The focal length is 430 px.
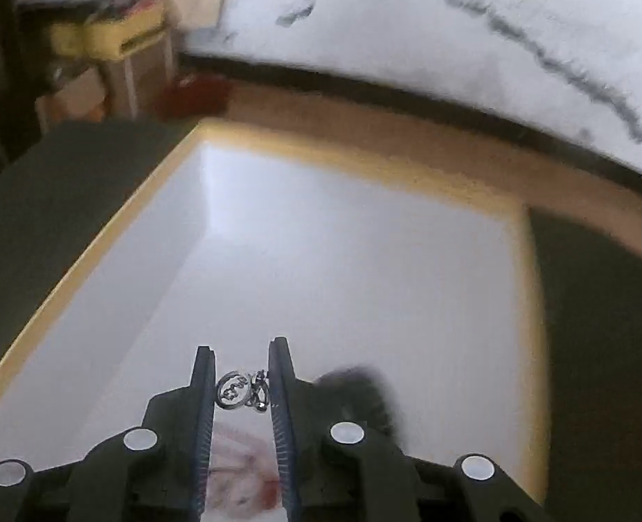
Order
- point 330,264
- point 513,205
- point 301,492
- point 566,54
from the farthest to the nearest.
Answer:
point 566,54, point 330,264, point 513,205, point 301,492

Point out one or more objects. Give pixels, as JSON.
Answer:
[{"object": "small charm", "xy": [242, 390]}]

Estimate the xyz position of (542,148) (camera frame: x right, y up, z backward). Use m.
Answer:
(0.914, 0.432, -1.510)

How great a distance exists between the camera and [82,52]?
1.00 meters

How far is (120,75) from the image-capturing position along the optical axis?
3.473ft

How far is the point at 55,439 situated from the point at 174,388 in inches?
3.45

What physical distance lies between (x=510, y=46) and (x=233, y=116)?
1041 millimetres

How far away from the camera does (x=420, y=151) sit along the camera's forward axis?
137.9 centimetres

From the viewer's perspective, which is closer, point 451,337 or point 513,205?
point 513,205

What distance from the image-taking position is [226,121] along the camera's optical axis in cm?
134.5

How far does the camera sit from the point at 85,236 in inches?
13.37

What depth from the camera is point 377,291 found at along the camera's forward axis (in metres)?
0.34

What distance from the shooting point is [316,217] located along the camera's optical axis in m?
0.33

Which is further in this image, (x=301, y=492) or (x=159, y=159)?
(x=159, y=159)

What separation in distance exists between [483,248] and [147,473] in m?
0.29

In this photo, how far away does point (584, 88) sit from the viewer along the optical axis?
4.294 feet

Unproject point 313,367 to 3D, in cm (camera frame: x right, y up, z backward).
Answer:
(-0.4, -7.3, -28.9)

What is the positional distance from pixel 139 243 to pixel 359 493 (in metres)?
0.22
